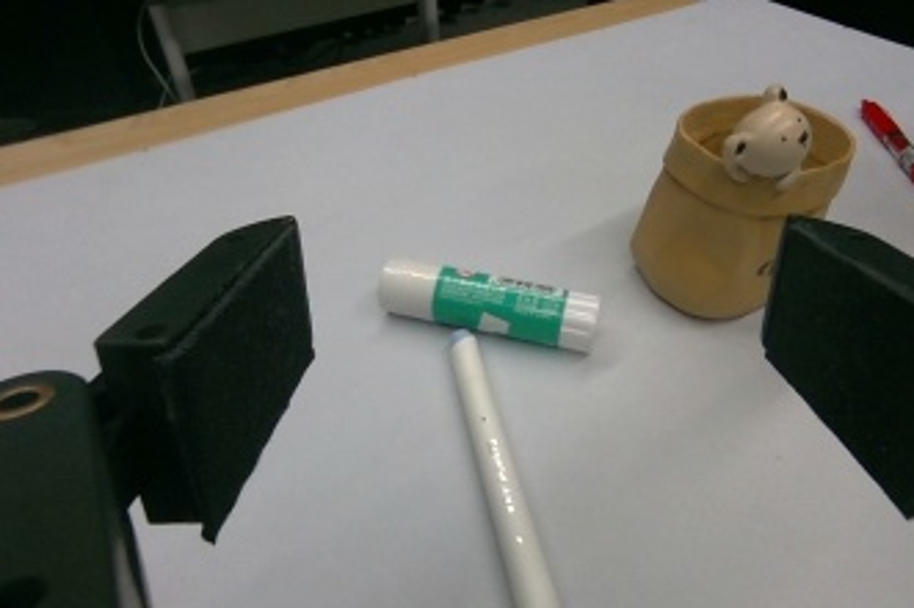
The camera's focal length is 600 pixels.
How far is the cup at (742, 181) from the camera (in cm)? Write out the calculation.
True span ≈ 10.0 cm
Endpoints: (671, 306), (788, 103)
Apparent span = √((788 - 671)² + (306 - 103)²) = 234 px
Depth = focal length × true span / apparent span = 600 × 10.0 / 234 = 25.6 cm
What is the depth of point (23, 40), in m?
1.46
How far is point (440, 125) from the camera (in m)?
0.42
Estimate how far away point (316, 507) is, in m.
0.21
